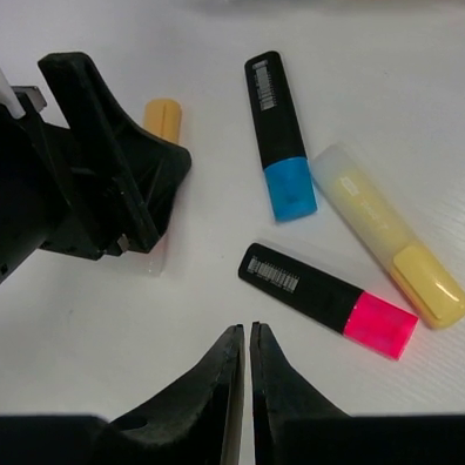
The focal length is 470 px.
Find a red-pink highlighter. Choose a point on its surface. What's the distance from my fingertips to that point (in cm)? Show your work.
Where the fingertips would meet: pixel (247, 334), depth ≈ 14.9 cm
Red-pink highlighter: pixel (338, 305), depth ≈ 25.2 cm
Forward = object depth - fingertip depth = 25.2 - 14.9 = 10.3 cm
Right of the fingertips ≈ 4.6 cm
Down from the fingertips ≈ -0.2 cm
Distance = sqrt(forward^2 + right^2 + down^2) = sqrt(10.3^2 + 4.6^2 + (-0.2)^2) = 11.3 cm
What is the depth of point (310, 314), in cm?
26.1
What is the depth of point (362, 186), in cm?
25.6
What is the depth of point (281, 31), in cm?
29.3
